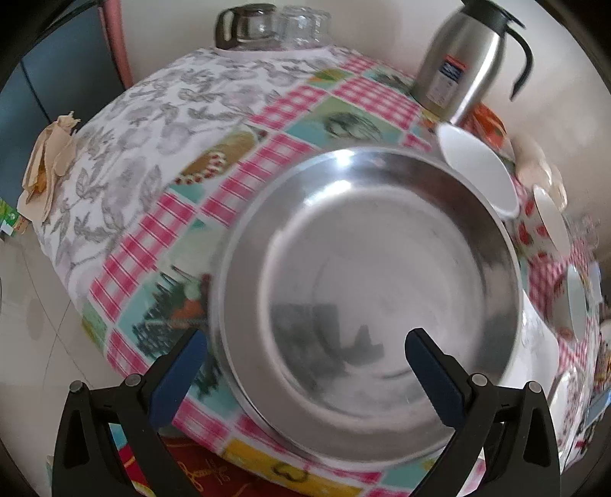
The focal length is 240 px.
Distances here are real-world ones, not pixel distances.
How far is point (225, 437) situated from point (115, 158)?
1.044ft

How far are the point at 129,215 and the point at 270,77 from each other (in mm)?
289

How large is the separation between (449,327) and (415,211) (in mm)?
98

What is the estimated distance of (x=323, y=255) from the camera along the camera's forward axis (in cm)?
16.9

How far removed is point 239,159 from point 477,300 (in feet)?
0.825

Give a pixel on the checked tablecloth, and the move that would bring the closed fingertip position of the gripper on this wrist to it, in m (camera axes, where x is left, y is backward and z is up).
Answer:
(228, 183), offset (0.068, -0.066, 0.107)

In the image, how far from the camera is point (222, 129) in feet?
0.734

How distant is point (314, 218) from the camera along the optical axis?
0.562ft

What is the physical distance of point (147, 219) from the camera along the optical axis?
0.578 feet

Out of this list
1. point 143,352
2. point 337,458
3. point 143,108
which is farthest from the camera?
point 143,108

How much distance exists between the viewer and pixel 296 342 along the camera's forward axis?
5.91 inches

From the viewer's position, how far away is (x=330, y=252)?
0.170 metres

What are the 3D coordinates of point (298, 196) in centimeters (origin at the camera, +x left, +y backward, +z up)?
(0.4, -16.3, 4.7)

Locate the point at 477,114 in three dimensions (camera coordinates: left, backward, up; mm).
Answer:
(-329, -286, 283)

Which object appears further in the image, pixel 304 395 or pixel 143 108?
pixel 143 108

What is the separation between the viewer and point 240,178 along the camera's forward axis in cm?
20.0

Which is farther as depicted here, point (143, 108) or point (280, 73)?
point (280, 73)

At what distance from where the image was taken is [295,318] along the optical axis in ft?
0.509

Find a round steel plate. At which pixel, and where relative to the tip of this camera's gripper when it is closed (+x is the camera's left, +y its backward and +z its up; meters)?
[366, 301], offset (-0.044, -0.030, 0.007)
